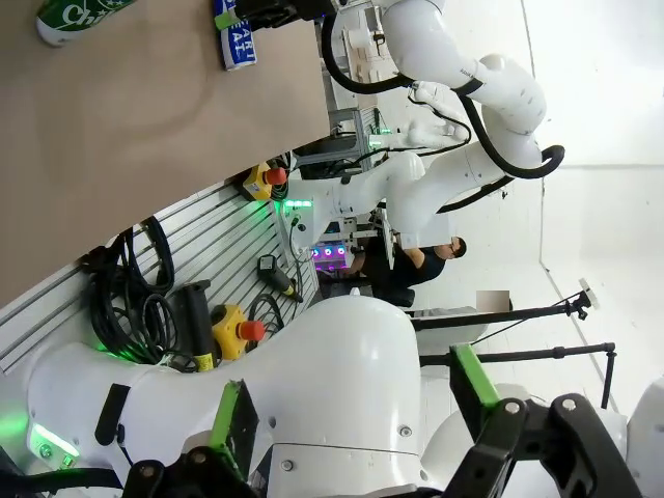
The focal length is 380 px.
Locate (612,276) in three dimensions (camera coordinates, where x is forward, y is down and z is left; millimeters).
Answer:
(3867, 273, -3570)

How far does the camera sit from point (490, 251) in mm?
4858

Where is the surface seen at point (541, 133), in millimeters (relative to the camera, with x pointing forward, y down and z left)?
(3972, -1495, -2557)

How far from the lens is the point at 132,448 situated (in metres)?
0.262

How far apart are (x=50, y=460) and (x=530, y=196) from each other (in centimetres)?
506.2

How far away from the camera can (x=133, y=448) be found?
10.29 inches

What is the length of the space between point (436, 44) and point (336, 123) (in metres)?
2.645

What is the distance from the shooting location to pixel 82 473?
262mm

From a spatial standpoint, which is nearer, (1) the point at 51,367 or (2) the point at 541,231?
(1) the point at 51,367

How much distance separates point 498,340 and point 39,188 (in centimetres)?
376.3

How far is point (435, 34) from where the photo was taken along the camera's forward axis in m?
0.406

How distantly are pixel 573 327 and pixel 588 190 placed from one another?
6.492 feet

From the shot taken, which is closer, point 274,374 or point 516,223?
point 274,374

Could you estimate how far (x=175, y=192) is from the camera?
0.434 meters

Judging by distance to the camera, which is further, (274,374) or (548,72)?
(548,72)

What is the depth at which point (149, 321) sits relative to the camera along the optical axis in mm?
497

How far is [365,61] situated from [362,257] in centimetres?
166.7

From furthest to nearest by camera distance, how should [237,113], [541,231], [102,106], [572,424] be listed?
[541,231] > [237,113] > [102,106] > [572,424]

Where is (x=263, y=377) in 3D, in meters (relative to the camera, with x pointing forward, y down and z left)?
(0.273, 0.093, 0.053)

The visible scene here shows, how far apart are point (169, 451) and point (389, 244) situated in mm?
2745

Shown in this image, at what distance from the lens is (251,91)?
24.78 inches

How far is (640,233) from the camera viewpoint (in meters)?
3.980

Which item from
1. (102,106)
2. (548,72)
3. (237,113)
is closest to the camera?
(102,106)
